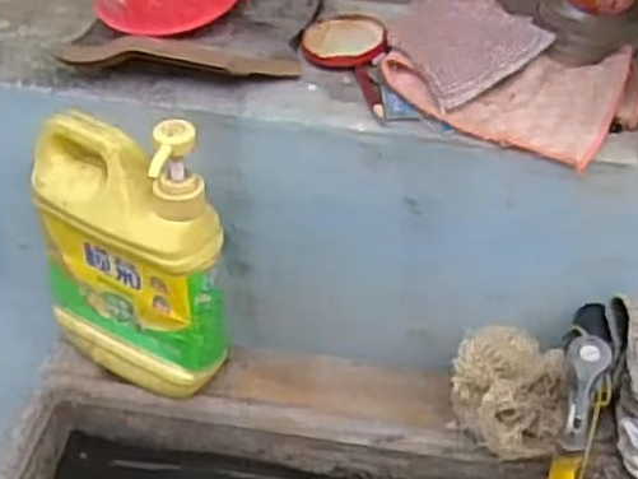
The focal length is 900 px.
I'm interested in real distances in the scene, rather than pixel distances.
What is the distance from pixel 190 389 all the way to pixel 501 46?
351 mm

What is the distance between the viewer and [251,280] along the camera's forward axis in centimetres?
77.9

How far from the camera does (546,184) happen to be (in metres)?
0.626

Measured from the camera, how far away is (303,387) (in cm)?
73.4

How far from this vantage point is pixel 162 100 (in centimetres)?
66.4

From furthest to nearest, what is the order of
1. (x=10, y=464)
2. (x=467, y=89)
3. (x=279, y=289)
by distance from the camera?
(x=279, y=289)
(x=10, y=464)
(x=467, y=89)

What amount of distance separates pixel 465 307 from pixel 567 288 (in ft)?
0.273

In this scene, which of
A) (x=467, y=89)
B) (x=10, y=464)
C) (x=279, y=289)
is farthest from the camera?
(x=279, y=289)

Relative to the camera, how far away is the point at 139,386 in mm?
723

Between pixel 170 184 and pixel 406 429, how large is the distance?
0.268 metres

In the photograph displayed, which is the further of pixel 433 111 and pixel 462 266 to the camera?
pixel 462 266

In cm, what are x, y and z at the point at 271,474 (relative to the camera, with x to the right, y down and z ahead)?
(-3.9, 19.5, 75.1)

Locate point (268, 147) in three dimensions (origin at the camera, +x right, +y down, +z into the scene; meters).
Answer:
(-0.037, -0.067, 0.661)

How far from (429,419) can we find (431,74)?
27.6 centimetres

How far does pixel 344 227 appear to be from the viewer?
27.55 inches

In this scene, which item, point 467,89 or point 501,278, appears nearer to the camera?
point 467,89

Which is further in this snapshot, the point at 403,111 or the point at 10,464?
the point at 10,464

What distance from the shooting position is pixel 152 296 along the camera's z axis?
26.50 inches

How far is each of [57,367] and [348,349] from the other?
24.5 cm

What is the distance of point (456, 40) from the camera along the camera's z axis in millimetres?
642

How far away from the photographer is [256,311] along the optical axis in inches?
31.09

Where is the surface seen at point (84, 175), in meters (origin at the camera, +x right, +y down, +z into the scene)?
(-0.168, -0.046, 0.653)

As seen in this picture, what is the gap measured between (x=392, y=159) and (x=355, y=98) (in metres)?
0.052
